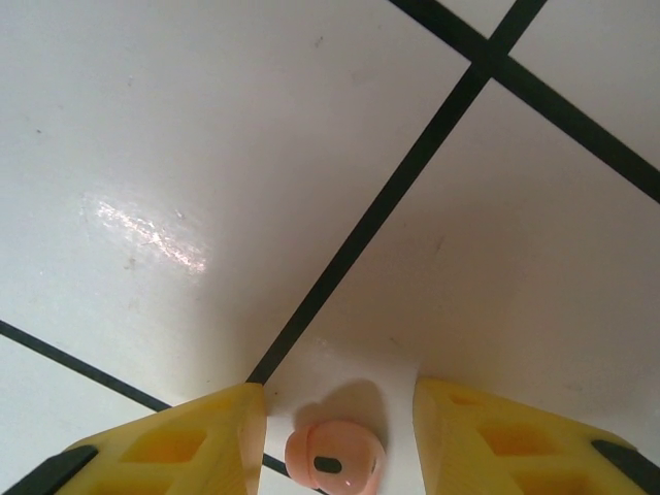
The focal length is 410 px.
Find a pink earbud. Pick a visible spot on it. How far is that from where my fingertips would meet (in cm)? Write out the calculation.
Where the fingertips would meet: pixel (338, 402), depth ≈ 9.3 cm
Pink earbud: pixel (335, 458), depth ≈ 8.8 cm
Forward = object depth - fingertip depth = 8.8 - 9.3 = -0.5 cm
Right of the fingertips ≈ -0.1 cm
Down from the fingertips ≈ 1.1 cm
Straight-line distance = sqrt(forward^2 + right^2 + down^2) = sqrt((-0.5)^2 + (-0.1)^2 + 1.1^2) = 1.2 cm
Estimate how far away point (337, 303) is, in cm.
8.3
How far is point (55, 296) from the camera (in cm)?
8.7
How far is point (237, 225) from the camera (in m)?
0.078
